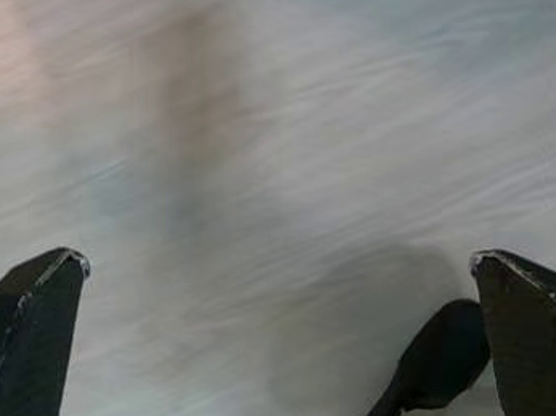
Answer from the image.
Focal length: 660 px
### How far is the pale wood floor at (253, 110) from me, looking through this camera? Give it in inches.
It's about 26.3 in away.

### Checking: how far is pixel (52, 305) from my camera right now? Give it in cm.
Roughly 9.2 cm.

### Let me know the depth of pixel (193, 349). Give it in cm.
It's 63.5 cm away.

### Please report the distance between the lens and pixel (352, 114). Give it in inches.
The camera is 26.1 in from pixel (352, 114).

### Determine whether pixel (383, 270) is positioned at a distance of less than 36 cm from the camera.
No.

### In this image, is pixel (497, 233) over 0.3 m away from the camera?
Yes.

